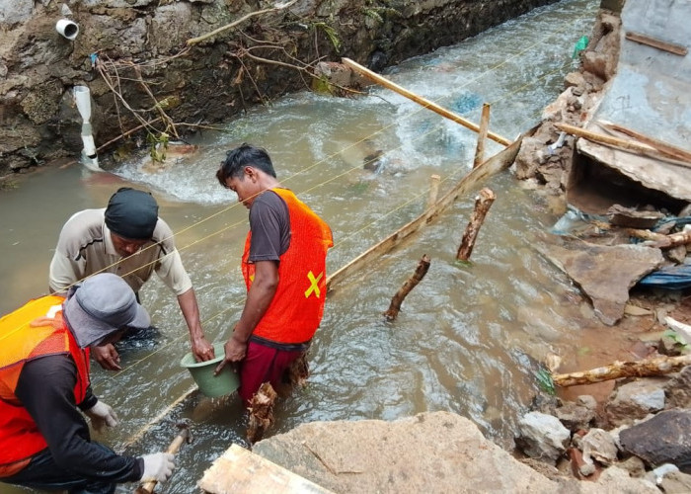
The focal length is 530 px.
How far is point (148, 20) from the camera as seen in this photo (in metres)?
7.91

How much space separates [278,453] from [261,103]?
819cm

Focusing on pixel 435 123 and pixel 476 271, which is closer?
pixel 476 271

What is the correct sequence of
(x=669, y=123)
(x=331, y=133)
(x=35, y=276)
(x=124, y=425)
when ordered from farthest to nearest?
(x=331, y=133) > (x=669, y=123) > (x=35, y=276) > (x=124, y=425)

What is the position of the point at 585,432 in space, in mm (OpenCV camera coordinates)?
(1721, 1325, 3816)

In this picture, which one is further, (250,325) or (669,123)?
(669,123)

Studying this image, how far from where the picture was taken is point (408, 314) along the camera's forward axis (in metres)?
5.34

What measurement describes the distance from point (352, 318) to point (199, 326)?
1.90 meters

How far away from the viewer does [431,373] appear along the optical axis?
4672mm

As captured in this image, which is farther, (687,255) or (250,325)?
(687,255)

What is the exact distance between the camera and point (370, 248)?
19.0 ft

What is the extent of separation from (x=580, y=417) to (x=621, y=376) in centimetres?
58

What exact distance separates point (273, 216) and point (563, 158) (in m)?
5.93

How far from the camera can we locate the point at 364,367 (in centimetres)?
471

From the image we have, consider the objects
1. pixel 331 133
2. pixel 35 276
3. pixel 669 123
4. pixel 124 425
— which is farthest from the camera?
pixel 331 133

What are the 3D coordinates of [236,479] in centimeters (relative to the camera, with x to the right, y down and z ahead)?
(-42, 90, 206)

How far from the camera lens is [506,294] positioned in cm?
564

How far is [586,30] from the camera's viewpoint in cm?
1424

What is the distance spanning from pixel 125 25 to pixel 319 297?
6.30m

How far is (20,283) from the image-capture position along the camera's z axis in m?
5.49

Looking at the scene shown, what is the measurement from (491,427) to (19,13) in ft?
24.2

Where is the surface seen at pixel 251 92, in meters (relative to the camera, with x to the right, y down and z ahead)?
(-1.68, -2.76, 9.52)

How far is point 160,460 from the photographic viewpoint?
2.88 metres
